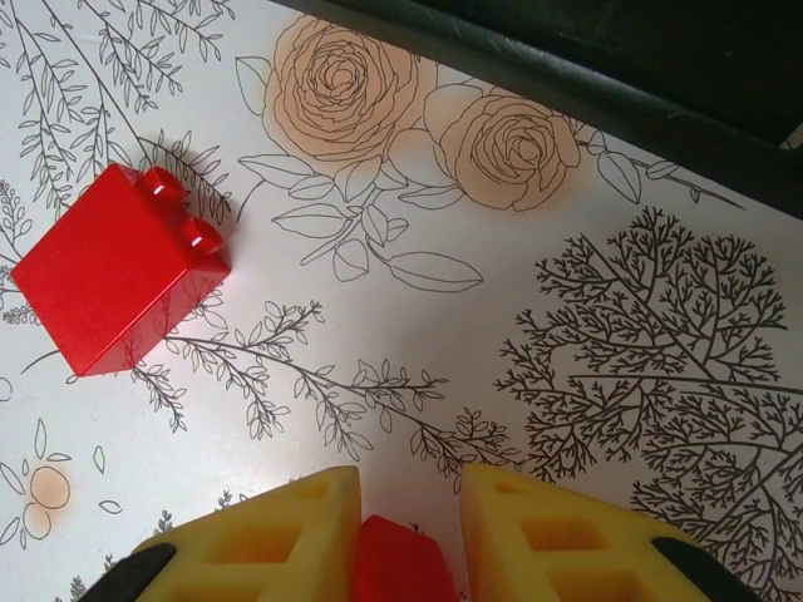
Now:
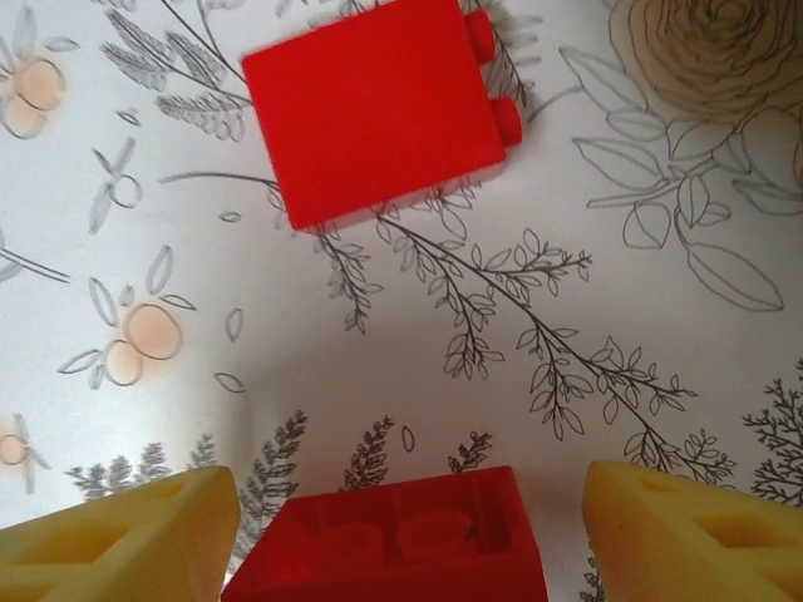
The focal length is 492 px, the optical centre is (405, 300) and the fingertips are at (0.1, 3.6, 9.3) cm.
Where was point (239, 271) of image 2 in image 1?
[89, 417]
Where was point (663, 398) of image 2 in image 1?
[422, 393]
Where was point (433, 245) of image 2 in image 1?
[207, 342]
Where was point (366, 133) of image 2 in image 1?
[98, 290]
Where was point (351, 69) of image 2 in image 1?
[74, 252]
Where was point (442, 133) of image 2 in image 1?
[144, 269]
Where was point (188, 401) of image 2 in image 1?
[88, 534]
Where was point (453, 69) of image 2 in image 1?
[136, 222]
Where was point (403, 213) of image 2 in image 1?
[179, 327]
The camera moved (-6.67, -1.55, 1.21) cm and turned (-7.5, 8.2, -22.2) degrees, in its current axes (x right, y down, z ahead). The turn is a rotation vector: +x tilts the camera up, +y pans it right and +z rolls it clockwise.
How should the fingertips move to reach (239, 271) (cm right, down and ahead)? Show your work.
In image 1: (89, 417)
Lens distortion: small
Without the rotation = (89, 417) rotated by (7.5, -8.2, 22.2) degrees = (-29, 206)
Parallax in x = -29 - 239 = -268 px
Pixels from centre = -29 - 405 = -434 px
Depth = (focal length · move right - pixels from centre · move ahead) / parallax = (492 · (-6.67) - (-434) · 1.21) / (-268) = (-3281.64 - (-525.14)) / (-268) = -2756.5 / (-268) = 10.3 cm
Right of the camera = (x - centre x) · depth / focal length = (239 - 405) · 10.3 / 492 = -3.5 cm
Down from the camera = (y - centre y) · depth / focal length = (271 - 300) · 10.3 / 492 = -0.6 cm
From the fingertips = (right, down, depth) - fingertips = (-3.5, -0.6, 10.3) - (0.1, 3.6, 9.3) = (-3.6, -4.2, 1.0) cm
Between the fingers? no
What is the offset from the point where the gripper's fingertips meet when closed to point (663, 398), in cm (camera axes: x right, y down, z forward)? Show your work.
In image 1: (422, 393)
Lens distortion: small
Without the rotation = (422, 393) rotated by (7.5, -8.2, 22.2) degrees = (329, 316)
Parallax in x = 329 - 663 = -334 px
Pixels from centre = 329 - 405 = -76 px
Depth = (focal length · move right - pixels from centre · move ahead) / parallax = (492 · (-6.67) - (-76) · 1.21) / (-334) = (-3281.64 - (-91.96)) / (-334) = -3189.68 / (-334) = 9.5 cm
Right of the camera = (x - centre x) · depth / focal length = (663 - 405) · 9.5 / 492 = 5.0 cm
Down from the camera = (y - centre y) · depth / focal length = (398 - 300) · 9.5 / 492 = 1.9 cm
From the fingertips = (right, down, depth) - fingertips = (5.0, 1.9, 9.5) - (0.1, 3.6, 9.3) = (4.9, -1.7, 0.2) cm
Between the fingers? maybe
